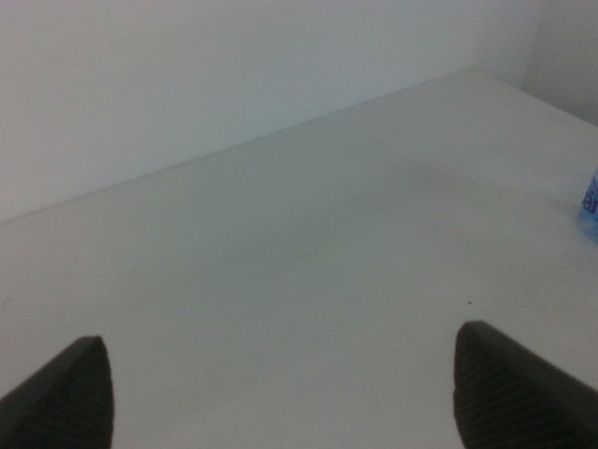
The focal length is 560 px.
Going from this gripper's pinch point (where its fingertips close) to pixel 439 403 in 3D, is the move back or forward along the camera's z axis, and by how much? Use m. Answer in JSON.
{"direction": "forward", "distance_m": 0.312}

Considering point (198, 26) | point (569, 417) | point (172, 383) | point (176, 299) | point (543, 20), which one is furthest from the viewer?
point (543, 20)

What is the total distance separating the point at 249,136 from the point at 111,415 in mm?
624

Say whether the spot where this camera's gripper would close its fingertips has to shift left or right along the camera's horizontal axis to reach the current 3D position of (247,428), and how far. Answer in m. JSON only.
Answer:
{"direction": "left", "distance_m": 0.036}

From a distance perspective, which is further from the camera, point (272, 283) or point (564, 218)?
point (564, 218)

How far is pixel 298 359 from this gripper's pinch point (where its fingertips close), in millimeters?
355

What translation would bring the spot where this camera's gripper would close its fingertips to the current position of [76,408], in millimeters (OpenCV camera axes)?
(-36, 1, -24)

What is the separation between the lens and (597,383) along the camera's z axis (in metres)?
0.444

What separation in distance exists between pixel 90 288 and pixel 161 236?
0.095 m

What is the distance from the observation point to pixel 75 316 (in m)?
0.508

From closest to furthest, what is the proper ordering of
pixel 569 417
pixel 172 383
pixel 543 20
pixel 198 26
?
pixel 569 417, pixel 172 383, pixel 198 26, pixel 543 20

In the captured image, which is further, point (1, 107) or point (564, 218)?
point (564, 218)

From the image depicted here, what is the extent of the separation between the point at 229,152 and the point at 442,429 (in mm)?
435

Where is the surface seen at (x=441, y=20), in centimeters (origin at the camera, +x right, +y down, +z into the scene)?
(19.9, -28.5, 80.5)

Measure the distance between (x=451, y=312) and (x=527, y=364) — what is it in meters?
0.422

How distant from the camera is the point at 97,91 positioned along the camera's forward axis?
0.572 meters

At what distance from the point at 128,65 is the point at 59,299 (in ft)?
0.807

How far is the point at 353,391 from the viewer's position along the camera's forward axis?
0.442m

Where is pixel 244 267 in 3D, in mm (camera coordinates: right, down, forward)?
(-54, 43, 558)

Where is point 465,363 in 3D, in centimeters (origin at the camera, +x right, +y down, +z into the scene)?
(3.3, 2.8, 11.5)

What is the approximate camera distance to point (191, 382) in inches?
17.70

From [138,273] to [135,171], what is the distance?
0.492 feet

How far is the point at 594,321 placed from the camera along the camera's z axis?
49.3cm

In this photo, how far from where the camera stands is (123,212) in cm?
62.8

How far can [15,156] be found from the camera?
1.838ft

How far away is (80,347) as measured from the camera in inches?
4.16

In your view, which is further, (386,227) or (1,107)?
(386,227)
